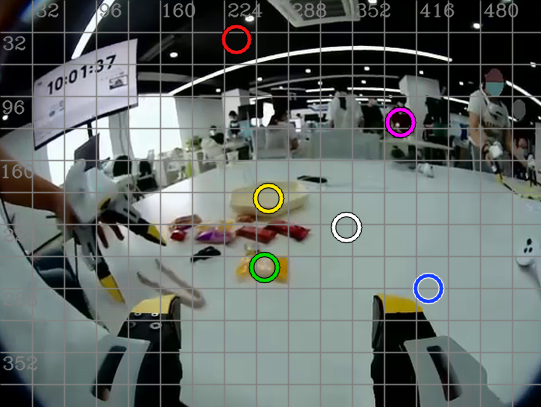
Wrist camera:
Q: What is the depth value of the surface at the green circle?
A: The camera is separated from the surface at the green circle by 0.266 m.
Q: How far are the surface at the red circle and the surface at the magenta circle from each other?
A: The segment joining the surface at the red circle and the surface at the magenta circle has a length of 3.634 m.
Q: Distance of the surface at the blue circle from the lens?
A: From where the picture was taken, the surface at the blue circle is about 0.183 m away.
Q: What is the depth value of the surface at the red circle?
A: The surface at the red circle sits 2.828 m from the camera.
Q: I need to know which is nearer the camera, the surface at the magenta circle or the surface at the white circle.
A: Of the surface at the magenta circle and the surface at the white circle, the lower depth value goes to the surface at the white circle.
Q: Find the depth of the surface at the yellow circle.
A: The distance between the camera and the surface at the yellow circle comes out to 0.560 m.
